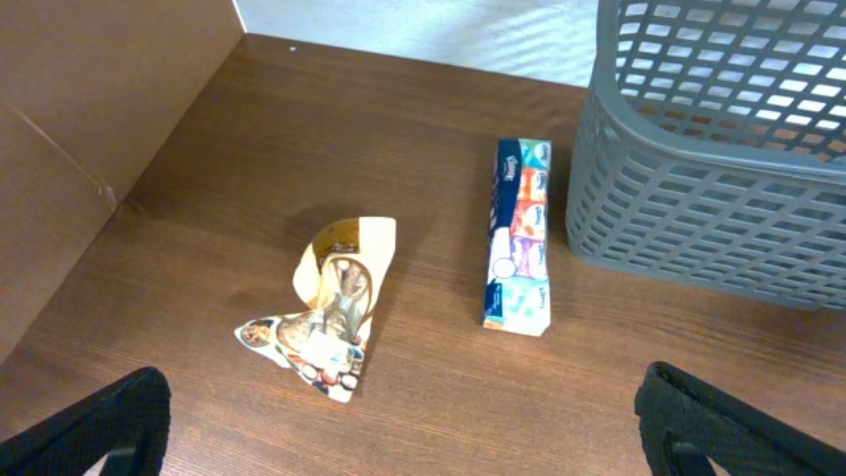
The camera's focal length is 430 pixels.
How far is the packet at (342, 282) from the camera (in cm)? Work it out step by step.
Actual size ≈ 20.0 cm
Opposite edges: (290, 368), (381, 218)
Apparent size = √((381 - 290)² + (368 - 218)²) = 175 px
Distance from the camera = focal length × actual size / apparent size = 430 × 20.0 / 175 = 49.1 cm
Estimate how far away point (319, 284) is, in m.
0.501
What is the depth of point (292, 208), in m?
0.615
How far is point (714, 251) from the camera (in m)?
0.451
